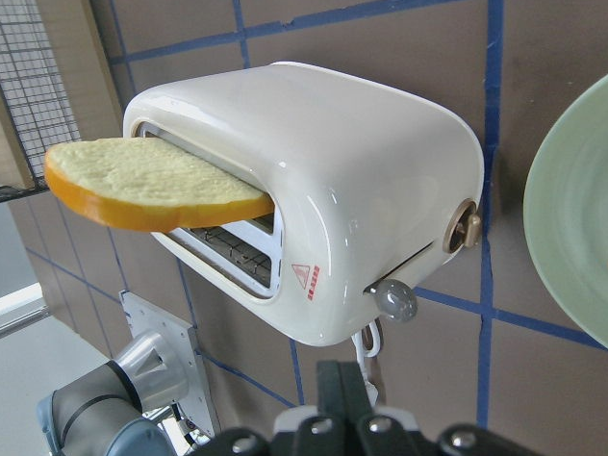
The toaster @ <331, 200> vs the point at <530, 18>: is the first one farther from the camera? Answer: no
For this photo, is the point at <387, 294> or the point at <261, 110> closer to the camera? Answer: The point at <387, 294>, it seems.
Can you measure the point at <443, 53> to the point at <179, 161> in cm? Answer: Approximately 19.7 centimetres.
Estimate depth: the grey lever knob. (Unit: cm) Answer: Close to 22.8 centimetres.
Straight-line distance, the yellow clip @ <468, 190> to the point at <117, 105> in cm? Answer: I can't find the yellow clip in this picture.
